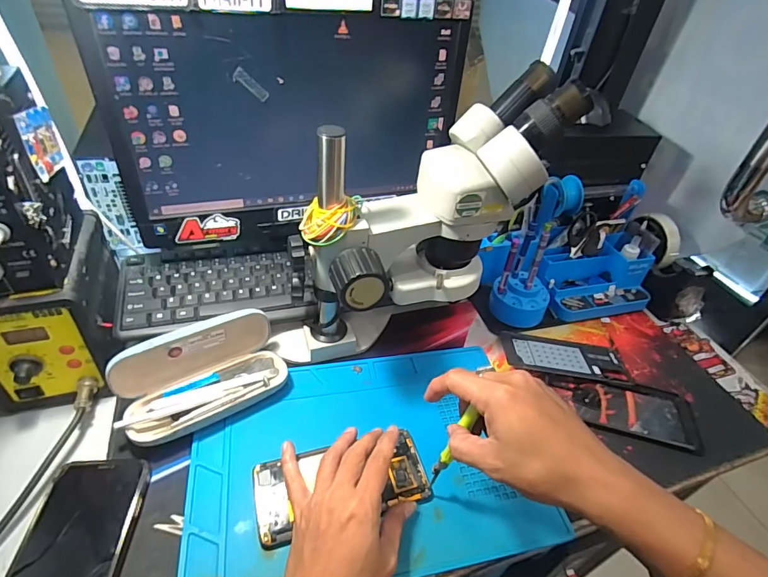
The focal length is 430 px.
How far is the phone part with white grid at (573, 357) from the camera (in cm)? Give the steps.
Edge pixels: (503, 350), (626, 369)
Physical size ≈ 15.9 cm
Size in the image = sqrt((626 - 503)^2 + (369 - 350)^2) = 124 px
Depth = focal length * physical size / size in the image = 430 * 15.9 / 124 = 55.1 cm
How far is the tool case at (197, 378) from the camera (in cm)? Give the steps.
Edge pixels: (113, 427), (283, 360)
Physical size ≈ 18.6 cm
Size in the image = sqrt((283 - 113)^2 + (427 - 360)^2) = 183 px
Depth = focal length * physical size / size in the image = 430 * 18.6 / 183 = 43.7 cm
